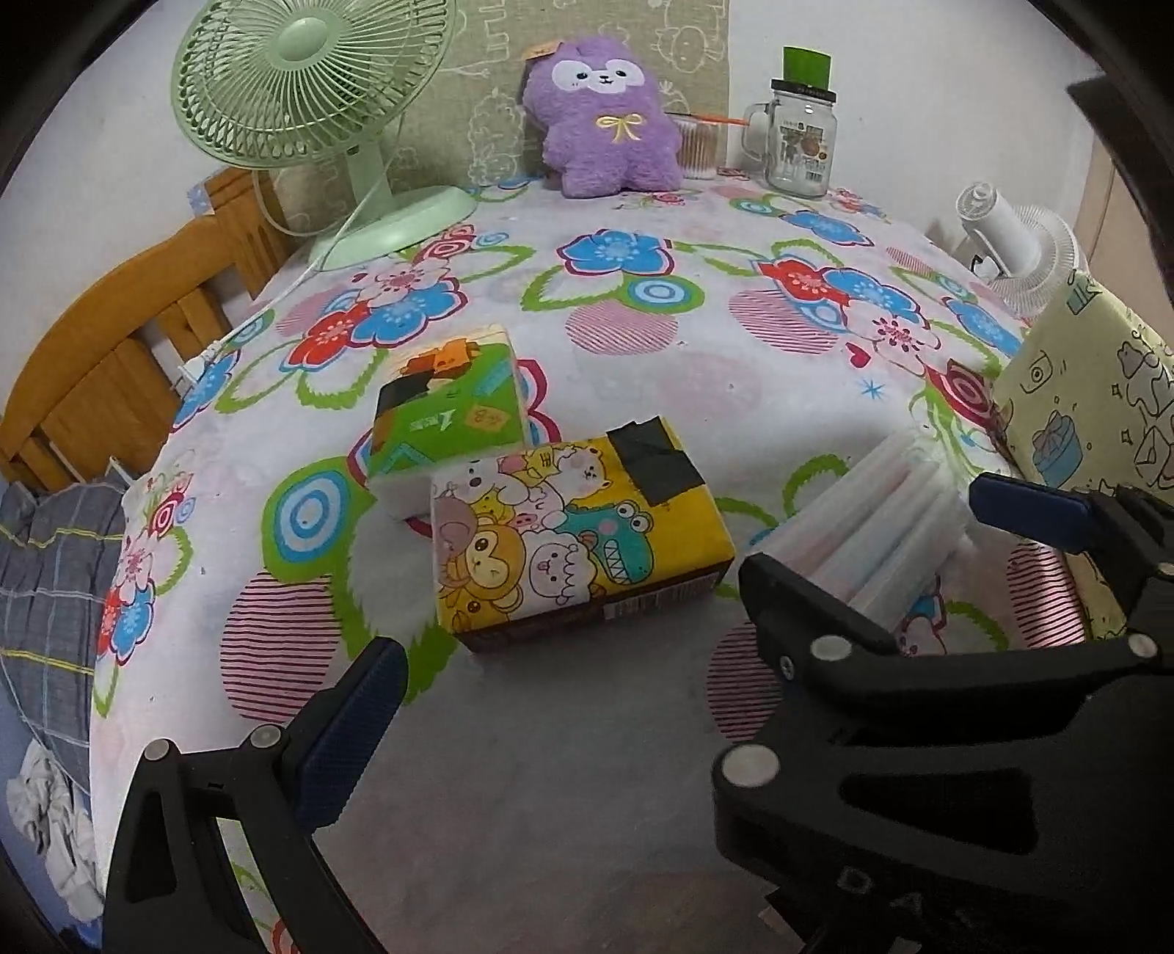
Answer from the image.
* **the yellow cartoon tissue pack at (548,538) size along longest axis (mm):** 73
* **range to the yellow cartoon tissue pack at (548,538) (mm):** 111
